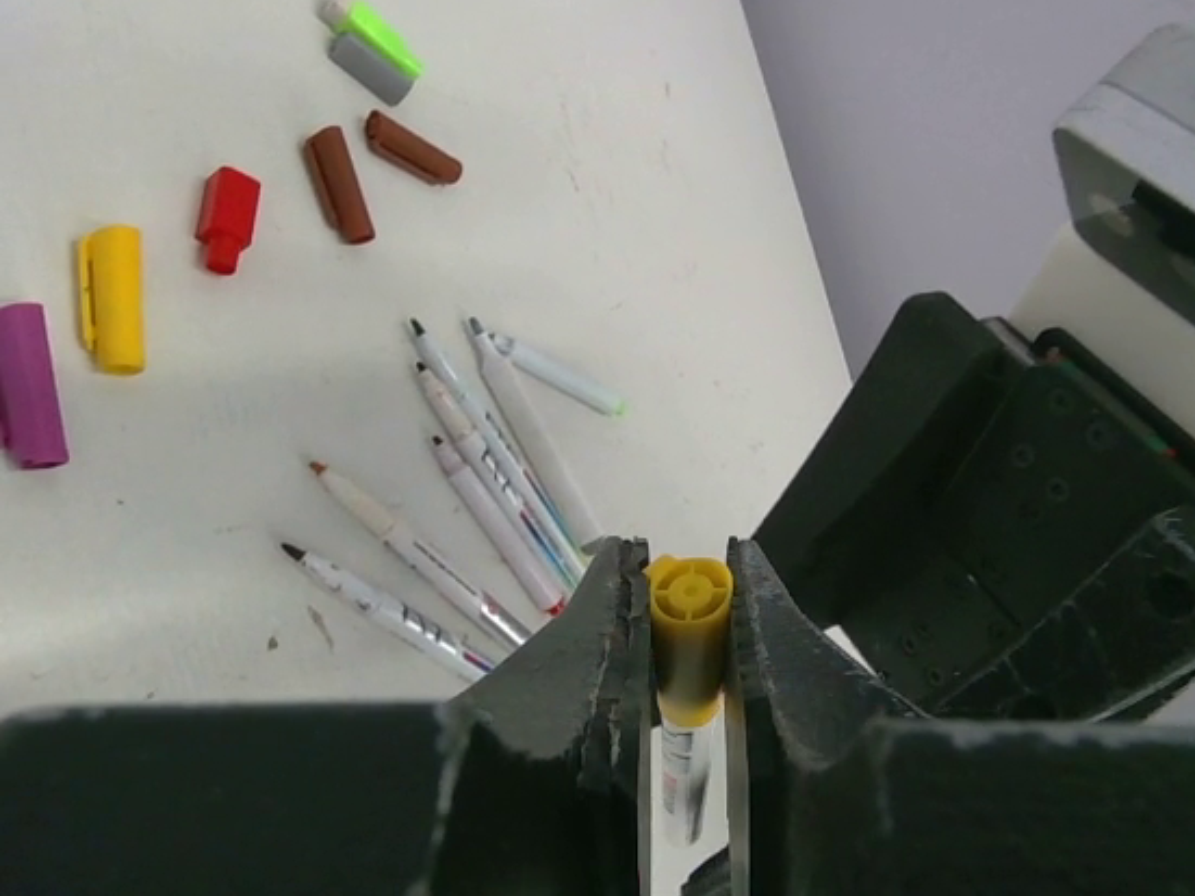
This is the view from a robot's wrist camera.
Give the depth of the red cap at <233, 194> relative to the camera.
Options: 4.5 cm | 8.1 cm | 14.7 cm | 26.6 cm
26.6 cm
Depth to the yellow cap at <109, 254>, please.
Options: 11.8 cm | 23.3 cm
23.3 cm
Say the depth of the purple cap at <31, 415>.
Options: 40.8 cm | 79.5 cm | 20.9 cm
20.9 cm
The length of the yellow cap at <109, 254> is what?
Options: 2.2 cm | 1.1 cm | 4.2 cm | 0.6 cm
4.2 cm
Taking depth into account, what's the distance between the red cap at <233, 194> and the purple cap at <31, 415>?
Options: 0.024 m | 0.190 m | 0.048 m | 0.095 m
0.095 m
